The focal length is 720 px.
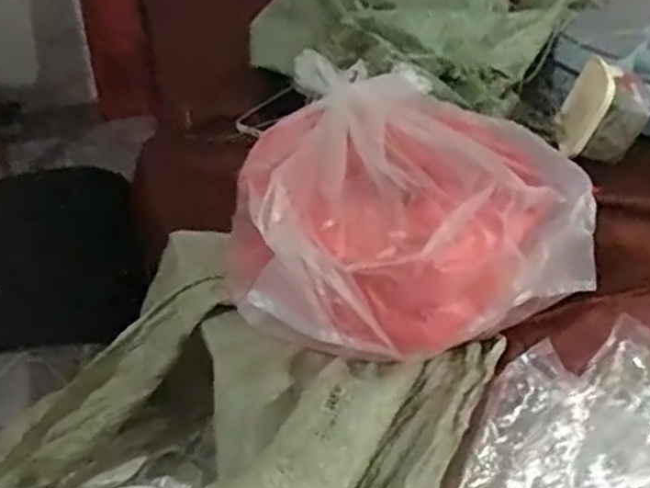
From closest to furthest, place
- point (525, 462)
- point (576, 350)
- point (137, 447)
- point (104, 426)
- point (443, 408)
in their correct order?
point (525, 462)
point (443, 408)
point (576, 350)
point (104, 426)
point (137, 447)

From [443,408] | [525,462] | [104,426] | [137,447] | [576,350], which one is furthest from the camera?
[137,447]

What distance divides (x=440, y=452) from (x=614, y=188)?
1.377ft

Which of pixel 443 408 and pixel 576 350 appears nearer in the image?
pixel 443 408

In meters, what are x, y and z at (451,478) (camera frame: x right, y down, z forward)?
(0.095, 0.178, 0.537)

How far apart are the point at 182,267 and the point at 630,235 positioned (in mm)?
468

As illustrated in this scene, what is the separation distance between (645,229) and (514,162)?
218 millimetres

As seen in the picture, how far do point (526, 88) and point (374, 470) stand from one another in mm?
600

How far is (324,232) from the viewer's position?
0.585 meters

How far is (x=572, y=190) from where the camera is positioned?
588 mm

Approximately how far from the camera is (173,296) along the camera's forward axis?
2.355 ft

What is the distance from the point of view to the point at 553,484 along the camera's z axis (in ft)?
1.657

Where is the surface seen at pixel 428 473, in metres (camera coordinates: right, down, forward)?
(0.078, 0.174, 0.536)

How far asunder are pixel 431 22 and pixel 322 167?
0.340 m

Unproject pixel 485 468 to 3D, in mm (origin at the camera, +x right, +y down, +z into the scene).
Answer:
(123, 172, 545)

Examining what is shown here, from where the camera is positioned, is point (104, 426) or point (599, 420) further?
point (104, 426)

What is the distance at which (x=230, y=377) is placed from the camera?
2.095ft

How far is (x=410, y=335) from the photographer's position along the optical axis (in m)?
0.607

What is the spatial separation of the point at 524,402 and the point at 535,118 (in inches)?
19.42

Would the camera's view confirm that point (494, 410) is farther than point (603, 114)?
No

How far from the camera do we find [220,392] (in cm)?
64.0

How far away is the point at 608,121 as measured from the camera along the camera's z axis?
2.797 feet

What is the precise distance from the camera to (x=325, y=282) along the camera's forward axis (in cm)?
59.2
